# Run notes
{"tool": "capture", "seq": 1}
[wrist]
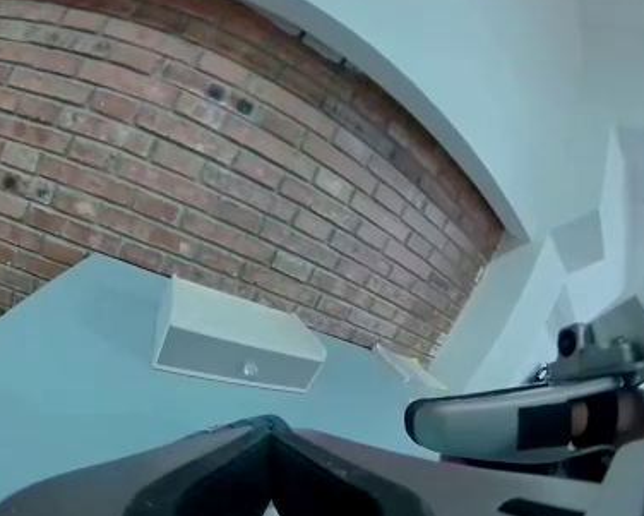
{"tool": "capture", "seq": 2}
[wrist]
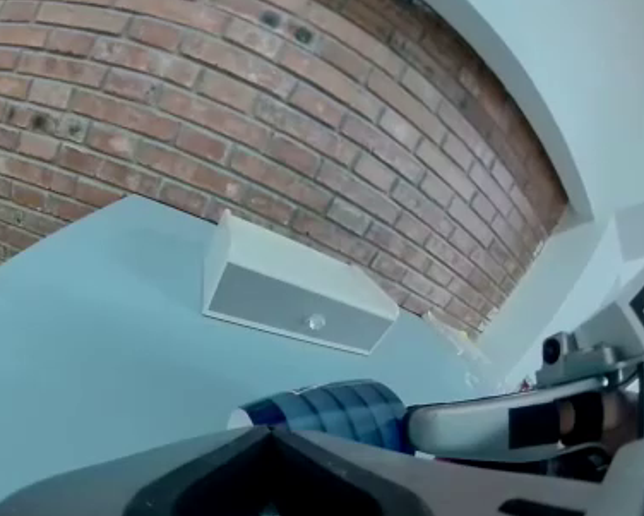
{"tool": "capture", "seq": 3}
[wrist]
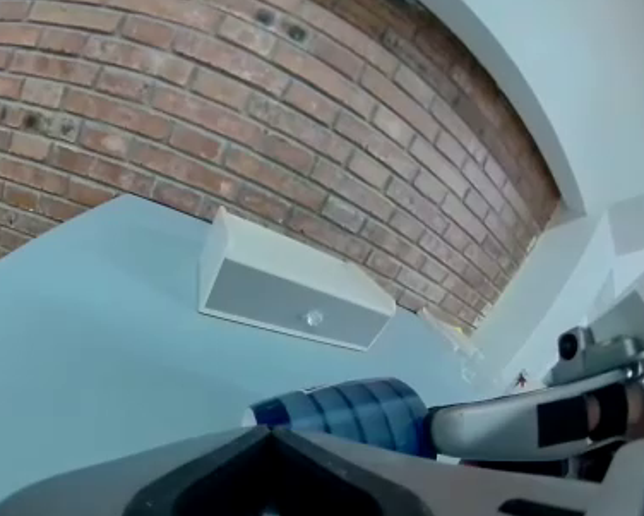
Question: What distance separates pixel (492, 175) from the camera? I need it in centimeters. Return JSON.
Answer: {"result_cm": 73.6}

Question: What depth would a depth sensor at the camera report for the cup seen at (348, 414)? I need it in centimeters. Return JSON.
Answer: {"result_cm": 12.0}

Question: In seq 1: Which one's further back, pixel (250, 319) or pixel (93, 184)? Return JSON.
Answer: {"result": "pixel (93, 184)"}

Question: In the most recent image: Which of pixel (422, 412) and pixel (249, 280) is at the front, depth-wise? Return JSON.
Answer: {"result": "pixel (422, 412)"}

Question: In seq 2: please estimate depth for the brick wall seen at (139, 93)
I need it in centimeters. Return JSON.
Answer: {"result_cm": 39.6}

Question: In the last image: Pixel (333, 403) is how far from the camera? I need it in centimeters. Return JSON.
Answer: {"result_cm": 12.3}

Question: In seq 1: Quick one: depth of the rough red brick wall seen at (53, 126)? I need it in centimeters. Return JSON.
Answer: {"result_cm": 35.8}

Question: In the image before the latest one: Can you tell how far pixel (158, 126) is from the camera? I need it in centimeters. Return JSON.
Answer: {"result_cm": 43.0}

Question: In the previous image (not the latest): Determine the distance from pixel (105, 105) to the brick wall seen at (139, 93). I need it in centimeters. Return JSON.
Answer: {"result_cm": 7.5}

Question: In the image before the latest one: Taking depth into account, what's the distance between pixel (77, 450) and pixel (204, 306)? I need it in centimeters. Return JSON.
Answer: {"result_cm": 17.4}

